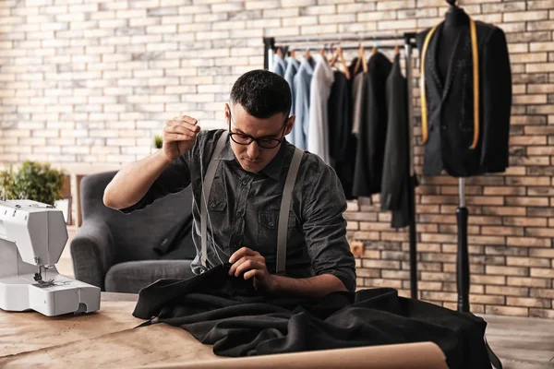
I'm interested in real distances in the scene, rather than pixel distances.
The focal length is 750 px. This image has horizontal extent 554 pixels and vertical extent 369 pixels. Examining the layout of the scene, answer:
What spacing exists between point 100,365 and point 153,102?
14.3 ft

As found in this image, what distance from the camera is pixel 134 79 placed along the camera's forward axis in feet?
18.9

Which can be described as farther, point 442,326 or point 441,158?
point 441,158

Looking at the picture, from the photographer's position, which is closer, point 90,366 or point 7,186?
point 90,366

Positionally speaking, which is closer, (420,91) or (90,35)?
(420,91)

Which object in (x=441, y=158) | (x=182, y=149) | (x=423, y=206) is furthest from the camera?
(x=423, y=206)

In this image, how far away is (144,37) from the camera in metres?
5.71

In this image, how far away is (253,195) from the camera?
2.28 meters

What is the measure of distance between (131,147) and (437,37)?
2.61 meters

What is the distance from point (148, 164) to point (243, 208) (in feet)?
1.03

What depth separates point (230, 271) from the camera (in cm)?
185

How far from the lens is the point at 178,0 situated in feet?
18.4

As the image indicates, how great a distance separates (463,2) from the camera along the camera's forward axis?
4.94 metres

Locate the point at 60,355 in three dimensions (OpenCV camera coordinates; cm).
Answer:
(-46, 37, 160)

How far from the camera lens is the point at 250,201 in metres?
2.27

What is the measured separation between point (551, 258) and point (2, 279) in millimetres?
3747

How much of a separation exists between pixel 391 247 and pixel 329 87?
49.6 inches

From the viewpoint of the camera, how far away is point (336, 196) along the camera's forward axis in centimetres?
229

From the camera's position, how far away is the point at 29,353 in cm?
163

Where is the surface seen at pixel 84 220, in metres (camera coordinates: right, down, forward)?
(-1.15, 0.22, 4.46)

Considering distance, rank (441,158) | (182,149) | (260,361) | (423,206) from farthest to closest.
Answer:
(423,206)
(441,158)
(182,149)
(260,361)

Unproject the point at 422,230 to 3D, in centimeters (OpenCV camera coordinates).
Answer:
(100, 32, 515)

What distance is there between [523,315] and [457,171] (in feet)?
4.39
